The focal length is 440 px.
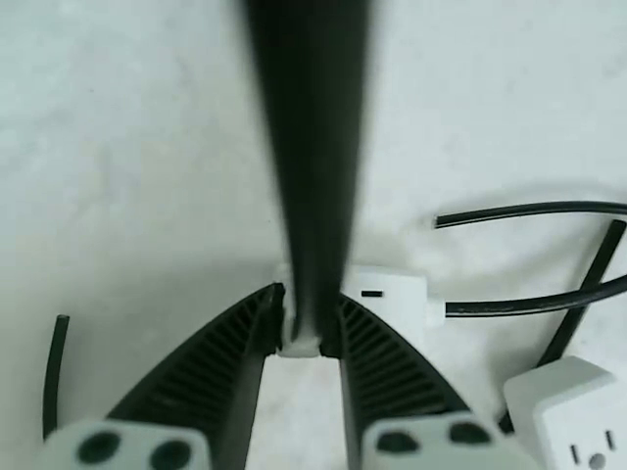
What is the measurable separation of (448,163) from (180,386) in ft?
0.387

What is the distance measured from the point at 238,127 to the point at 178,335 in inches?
2.94

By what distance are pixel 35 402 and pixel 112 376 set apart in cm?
2.6

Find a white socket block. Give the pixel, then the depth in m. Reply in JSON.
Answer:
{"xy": [397, 300], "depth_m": 0.146}

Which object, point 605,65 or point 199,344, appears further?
point 605,65

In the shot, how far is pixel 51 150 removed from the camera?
15.1 cm

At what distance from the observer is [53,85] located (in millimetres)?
153

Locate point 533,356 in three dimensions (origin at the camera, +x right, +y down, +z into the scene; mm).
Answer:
(74, 43, 158)

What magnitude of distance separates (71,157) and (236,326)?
9.1cm

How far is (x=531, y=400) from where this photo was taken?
0.135m

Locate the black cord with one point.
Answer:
(309, 146)

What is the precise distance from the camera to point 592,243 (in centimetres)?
16.3

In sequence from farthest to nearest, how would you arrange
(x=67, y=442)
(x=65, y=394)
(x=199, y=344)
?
(x=65, y=394) > (x=199, y=344) > (x=67, y=442)

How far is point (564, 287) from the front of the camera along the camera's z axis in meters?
0.161

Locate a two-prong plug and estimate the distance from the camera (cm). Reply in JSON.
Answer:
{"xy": [299, 345], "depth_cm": 12.7}

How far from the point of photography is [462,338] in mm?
157

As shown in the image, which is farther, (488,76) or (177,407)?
(488,76)

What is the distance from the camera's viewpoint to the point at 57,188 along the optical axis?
15.1 centimetres

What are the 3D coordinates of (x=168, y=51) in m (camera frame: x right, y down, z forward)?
(-0.055, -0.065, 0.157)

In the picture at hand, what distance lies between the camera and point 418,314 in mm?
146
